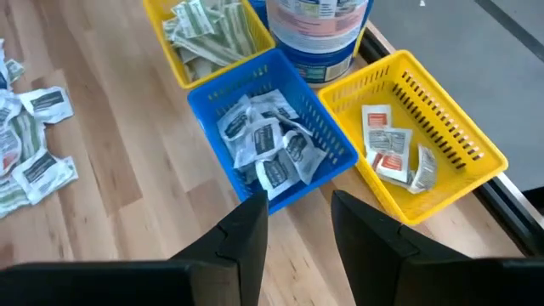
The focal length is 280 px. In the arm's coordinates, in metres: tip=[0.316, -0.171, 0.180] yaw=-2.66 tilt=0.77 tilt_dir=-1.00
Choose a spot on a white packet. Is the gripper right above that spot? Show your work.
White packet: pixel (276, 171)
Spot straight below the gripper: (302, 242)
Offset right in the picture ≈ -0.023 m
Offset up in the picture ≈ 0.065 m
Picture right, in the arm's axes = (cos(yaw), sin(yaw)) = (cos(-2.66), sin(-2.66)) = (-0.886, -0.463)
Picture up, in the arm's axes = (-sin(yaw), cos(yaw)) = (0.463, -0.886)
Move = offset right · picture right + offset up · picture up = -0.023 · (-0.886, -0.463) + 0.065 · (0.463, -0.886) = (0.050, -0.047) m
Target = tip + move = (0.316, -0.171) + (0.050, -0.047) = (0.366, -0.218) m
Length of the move = √(0.050² + (-0.047)²) = 0.069 m
Lined up (within 0.02 m)? 0.069 ≥ 0.02, so no
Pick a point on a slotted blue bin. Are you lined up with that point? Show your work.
Slotted blue bin: pixel (267, 73)
Spot straight below the gripper: (302, 242)
Offset right in the picture ≈ -0.033 m
Offset up in the picture ≈ 0.182 m
Picture right, in the arm's axes = (cos(yaw), sin(yaw)) = (cos(-2.66), sin(-2.66)) = (-0.886, -0.463)
Picture up, in the arm's axes = (-sin(yaw), cos(yaw)) = (0.463, -0.886)
Move = offset right · picture right + offset up · picture up = -0.033 · (-0.886, -0.463) + 0.182 · (0.463, -0.886) = (0.114, -0.146) m
Target = tip + move = (0.316, -0.171) + (0.114, -0.146) = (0.430, -0.317) m
Length of the move = √(0.114² + (-0.146)²) = 0.185 m
Lined up (within 0.02 m)? 0.185 ≥ 0.02, so no
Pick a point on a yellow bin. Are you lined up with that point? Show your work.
Yellow bin: pixel (393, 82)
Spot straight below the gripper: (302, 242)
Offset right in the picture ≈ 0.114 m
Offset up in the picture ≈ 0.176 m
Picture right, in the arm's axes = (cos(yaw), sin(yaw)) = (cos(-2.66), sin(-2.66)) = (-0.886, -0.463)
Picture up, in the arm's axes = (-sin(yaw), cos(yaw)) = (0.463, -0.886)
Move = offset right · picture right + offset up · picture up = 0.114 · (-0.886, -0.463) + 0.176 · (0.463, -0.886) = (-0.020, -0.209) m
Target = tip + move = (0.316, -0.171) + (-0.020, -0.209) = (0.296, -0.380) m
Length of the move = √((-0.020)² + (-0.209)²) = 0.210 m
Lined up (within 0.02 m)? 0.210 ≥ 0.02, so no
